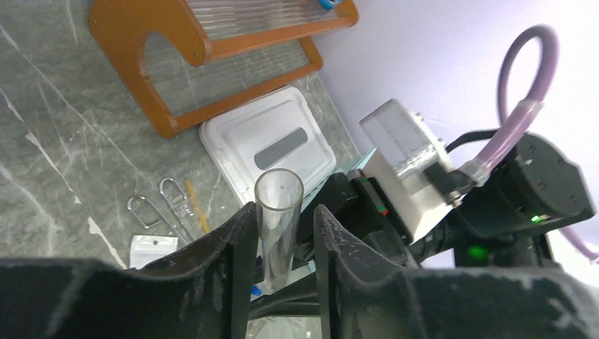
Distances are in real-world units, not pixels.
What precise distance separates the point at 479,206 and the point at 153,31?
38.1 centimetres

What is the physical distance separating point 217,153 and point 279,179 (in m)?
0.371

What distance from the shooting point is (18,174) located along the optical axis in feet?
1.062

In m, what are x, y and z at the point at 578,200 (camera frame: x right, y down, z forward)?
(0.177, 0.019, 0.191)

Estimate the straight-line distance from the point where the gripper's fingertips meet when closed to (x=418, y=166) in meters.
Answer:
0.069

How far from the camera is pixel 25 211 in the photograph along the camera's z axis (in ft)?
1.052

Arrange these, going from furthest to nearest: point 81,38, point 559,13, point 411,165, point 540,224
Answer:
1. point 559,13
2. point 81,38
3. point 540,224
4. point 411,165

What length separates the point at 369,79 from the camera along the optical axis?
0.772 m

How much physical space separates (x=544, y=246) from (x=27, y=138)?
0.532 metres

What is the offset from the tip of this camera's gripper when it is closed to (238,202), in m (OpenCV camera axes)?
(-0.095, 0.035, 0.364)

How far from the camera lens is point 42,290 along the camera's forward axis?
0.105ft

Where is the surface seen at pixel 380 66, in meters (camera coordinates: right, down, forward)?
(0.199, -0.257, 0.743)

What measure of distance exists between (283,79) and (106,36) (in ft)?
1.138

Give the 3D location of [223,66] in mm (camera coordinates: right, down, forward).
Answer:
(-141, -197, 570)

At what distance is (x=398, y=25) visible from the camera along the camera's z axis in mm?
681

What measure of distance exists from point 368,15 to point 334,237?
0.734 meters

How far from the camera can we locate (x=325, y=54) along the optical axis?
0.804 m

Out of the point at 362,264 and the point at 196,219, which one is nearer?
the point at 362,264

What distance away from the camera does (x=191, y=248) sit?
0.087 meters

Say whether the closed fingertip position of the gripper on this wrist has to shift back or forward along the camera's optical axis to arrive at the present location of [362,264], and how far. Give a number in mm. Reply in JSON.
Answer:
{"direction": "back", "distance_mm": 74}

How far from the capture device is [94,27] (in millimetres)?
407

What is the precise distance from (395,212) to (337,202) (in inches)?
1.43

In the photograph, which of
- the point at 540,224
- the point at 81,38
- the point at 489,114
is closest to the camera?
the point at 540,224

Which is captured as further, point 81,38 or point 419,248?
point 81,38

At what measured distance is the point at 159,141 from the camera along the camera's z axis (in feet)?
1.461

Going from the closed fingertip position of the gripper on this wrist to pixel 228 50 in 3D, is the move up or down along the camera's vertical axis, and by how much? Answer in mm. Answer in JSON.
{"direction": "up", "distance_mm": 167}

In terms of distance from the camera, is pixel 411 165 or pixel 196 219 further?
pixel 196 219
